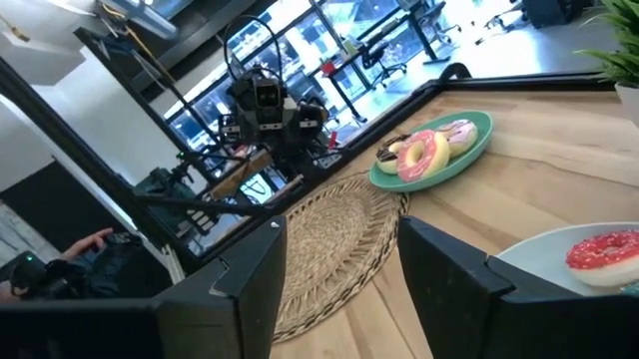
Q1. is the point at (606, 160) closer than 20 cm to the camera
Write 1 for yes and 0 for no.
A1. 0

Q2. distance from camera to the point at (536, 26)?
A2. 287.9 cm.

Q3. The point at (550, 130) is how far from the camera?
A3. 39.6 cm.

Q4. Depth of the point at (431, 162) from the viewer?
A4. 44.5 cm.

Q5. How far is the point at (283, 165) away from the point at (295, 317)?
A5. 42.2 cm.

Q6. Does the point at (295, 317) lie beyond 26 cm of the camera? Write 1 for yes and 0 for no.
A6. 1

